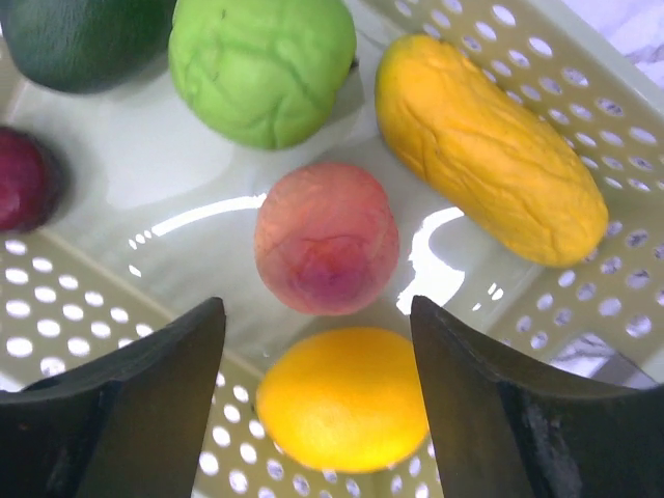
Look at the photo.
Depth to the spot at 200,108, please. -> 14.8 cm
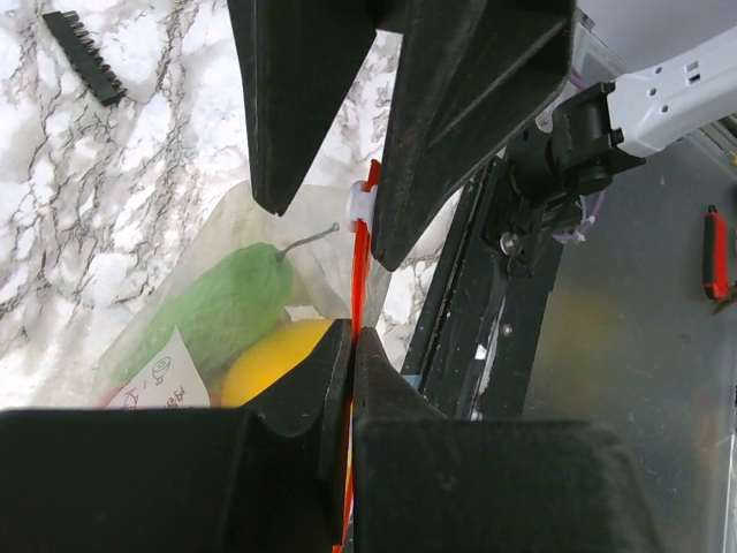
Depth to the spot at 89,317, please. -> 32.8 cm
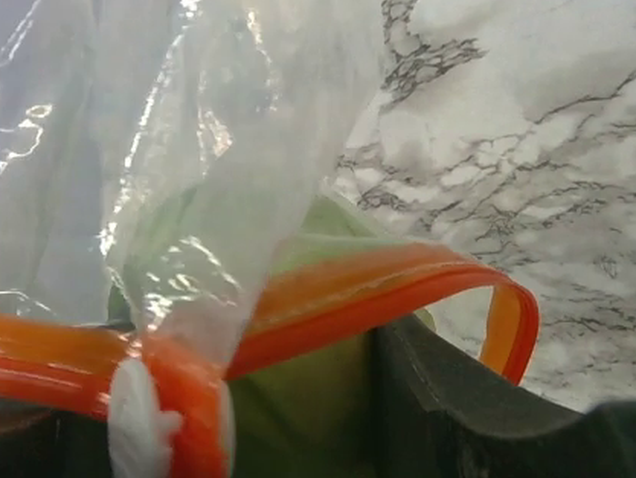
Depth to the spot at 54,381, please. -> 8.1 cm
